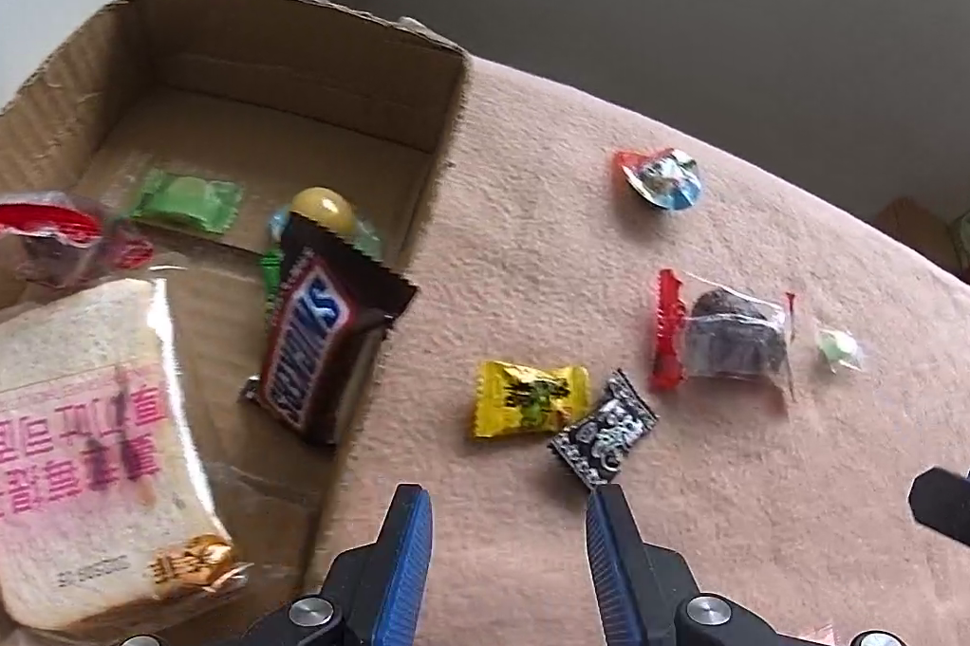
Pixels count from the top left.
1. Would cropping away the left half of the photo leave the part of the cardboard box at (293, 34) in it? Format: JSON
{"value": "no"}
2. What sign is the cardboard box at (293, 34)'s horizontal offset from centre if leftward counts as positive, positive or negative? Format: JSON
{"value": "positive"}
